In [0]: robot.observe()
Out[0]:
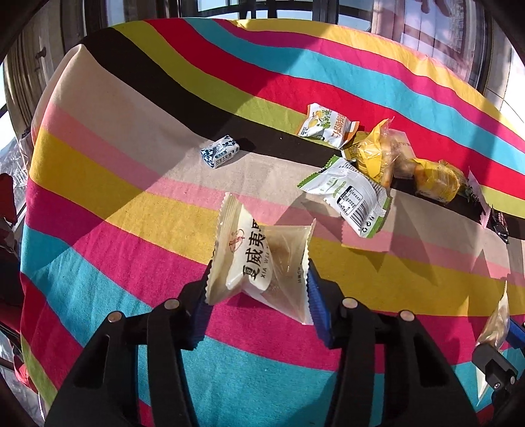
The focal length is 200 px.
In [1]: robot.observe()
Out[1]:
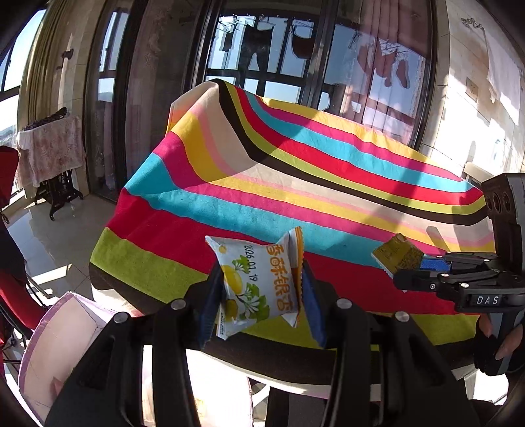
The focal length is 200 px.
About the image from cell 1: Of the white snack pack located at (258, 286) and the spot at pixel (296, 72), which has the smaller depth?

white snack pack located at (258, 286)

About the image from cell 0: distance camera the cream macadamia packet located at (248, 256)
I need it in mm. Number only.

98

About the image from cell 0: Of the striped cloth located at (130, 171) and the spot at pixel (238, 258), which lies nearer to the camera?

spot at pixel (238, 258)

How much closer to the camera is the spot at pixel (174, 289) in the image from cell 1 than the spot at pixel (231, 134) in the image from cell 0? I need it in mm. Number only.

72

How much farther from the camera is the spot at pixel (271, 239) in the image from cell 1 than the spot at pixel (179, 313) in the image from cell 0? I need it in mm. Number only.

157

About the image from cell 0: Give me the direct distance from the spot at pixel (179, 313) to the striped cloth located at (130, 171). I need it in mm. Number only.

163

